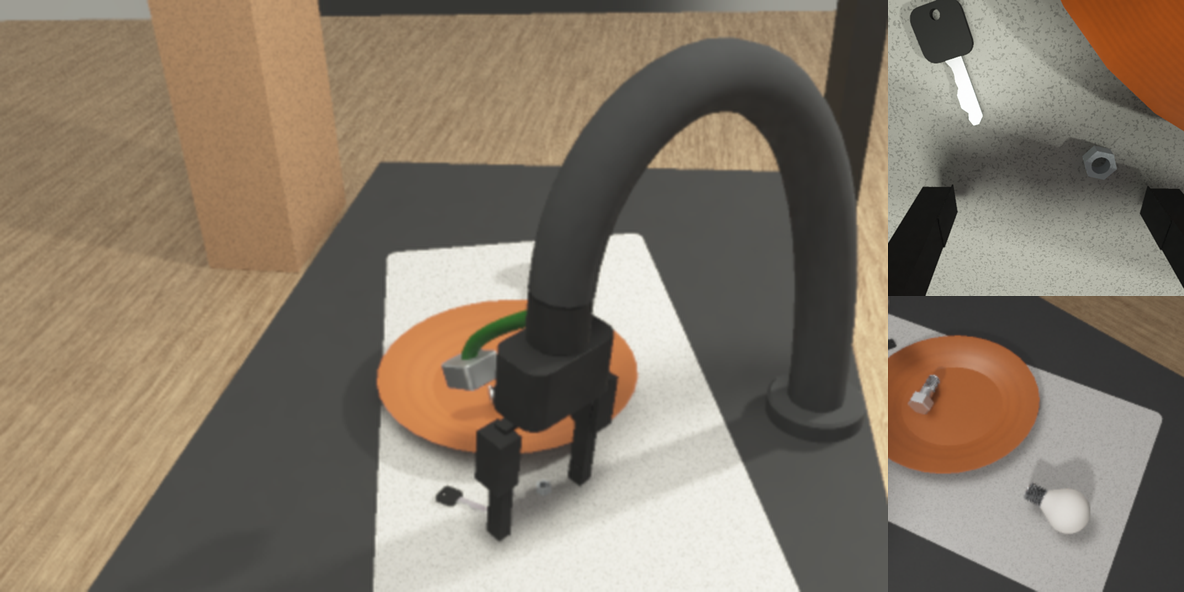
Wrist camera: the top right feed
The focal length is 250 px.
Give the depth of the spot at (x=1121, y=156) relative to the camera.
[A] 217 millimetres [B] 119 millimetres
=> B
Please report the distance between the lens and the nut at (x=1102, y=169).
[A] 118 millimetres [B] 488 millimetres [C] 240 millimetres [D] 58 millimetres
=> A
How far does the key at (x=948, y=46) lie from the point of view of this shot?
[A] 62 millimetres [B] 99 millimetres [C] 38 millimetres
=> B
Length of the straight line joining the key at (x=948, y=46) and the spot at (x=934, y=89) in mm?
=> 20 millimetres.
The spot at (x=1132, y=166): how much farther than the spot at (x=956, y=51) in mm?
=> 22 millimetres.
Quick one: depth of the spot at (x=934, y=89)?
[A] 495 millimetres [B] 108 millimetres [C] 231 millimetres
=> B
Which has the lower depth value, the spot at (x=965, y=174) or the spot at (x=989, y=35)?
[A] the spot at (x=989, y=35) [B] the spot at (x=965, y=174)
=> A
Based on this photo, what's the distance between the spot at (x=965, y=174) and the nut at (x=1102, y=169)?
[A] 32 millimetres [B] 15 millimetres [C] 66 millimetres
=> C
